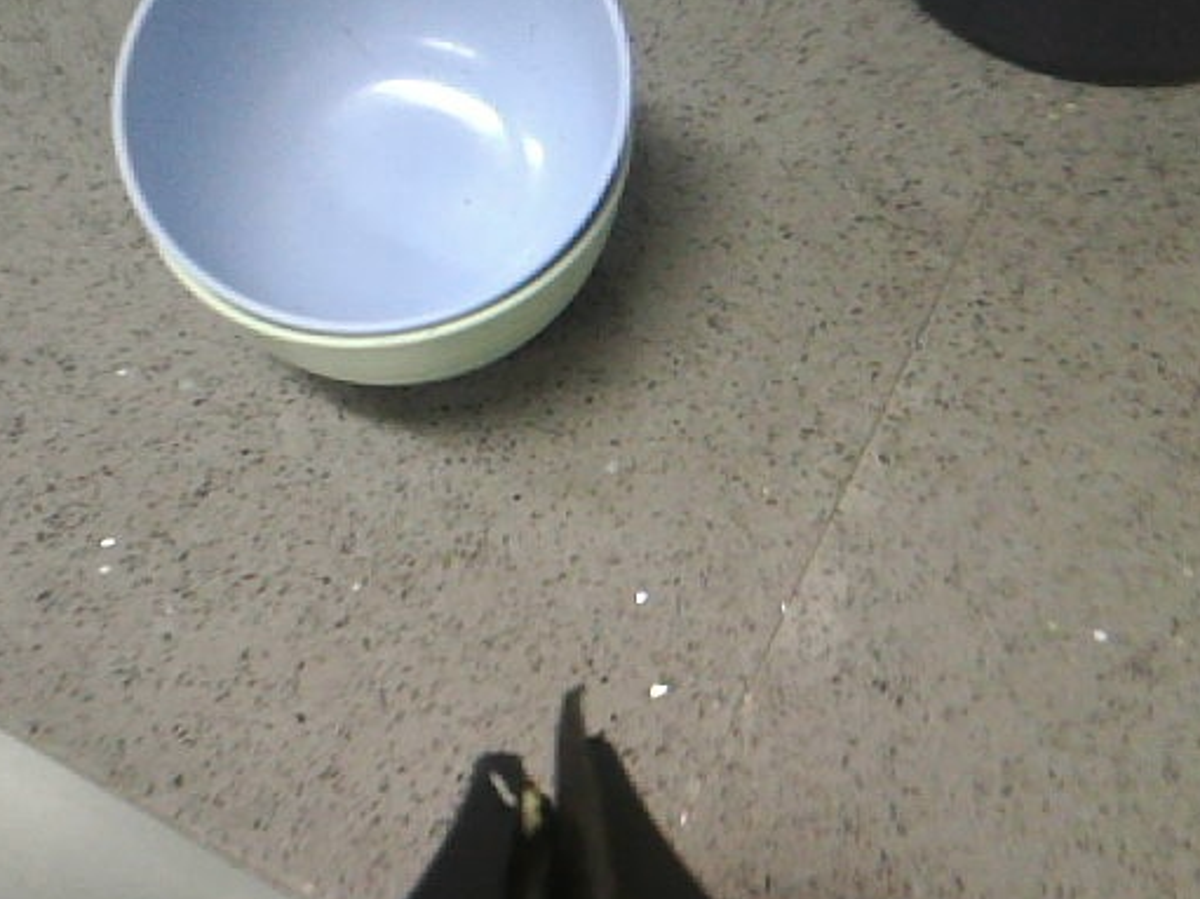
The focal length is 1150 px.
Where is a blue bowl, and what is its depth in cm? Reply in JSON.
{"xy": [374, 151], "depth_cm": 35.0}
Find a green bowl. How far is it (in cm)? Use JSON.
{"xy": [433, 343], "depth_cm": 28.7}
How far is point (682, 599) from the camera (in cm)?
30.8
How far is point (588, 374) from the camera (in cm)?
34.1
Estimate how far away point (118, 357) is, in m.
0.358
